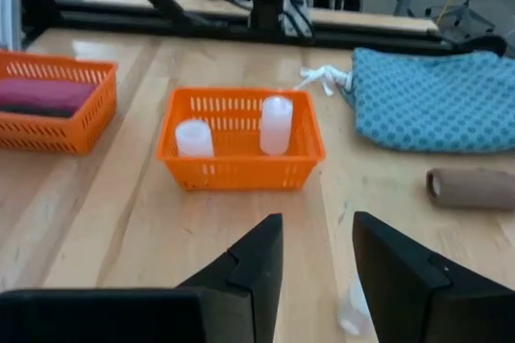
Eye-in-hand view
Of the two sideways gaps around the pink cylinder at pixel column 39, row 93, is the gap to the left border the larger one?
No
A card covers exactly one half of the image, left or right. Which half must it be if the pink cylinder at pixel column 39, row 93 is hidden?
Left
